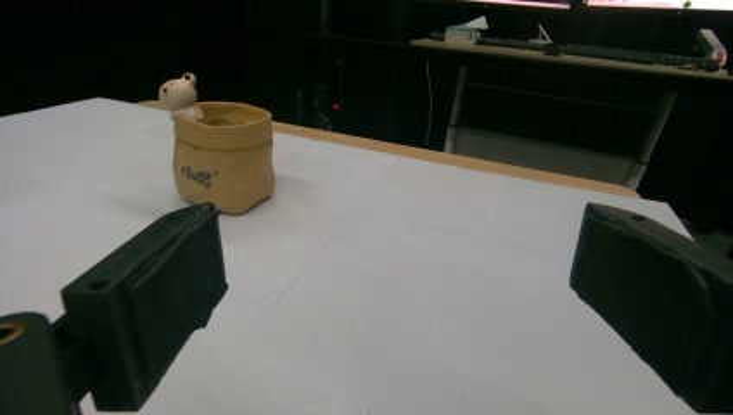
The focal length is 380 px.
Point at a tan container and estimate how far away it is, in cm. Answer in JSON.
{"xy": [222, 151], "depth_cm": 28.7}
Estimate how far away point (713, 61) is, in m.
1.096
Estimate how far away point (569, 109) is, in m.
1.598
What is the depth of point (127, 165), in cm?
39.0
